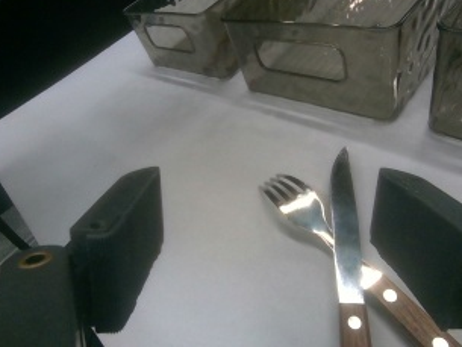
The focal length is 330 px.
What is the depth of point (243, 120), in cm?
30.5
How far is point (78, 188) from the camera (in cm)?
31.4
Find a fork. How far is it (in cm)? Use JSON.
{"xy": [293, 196], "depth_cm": 21.4}
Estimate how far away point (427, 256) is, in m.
0.078
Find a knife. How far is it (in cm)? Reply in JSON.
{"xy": [355, 325], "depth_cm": 15.3}
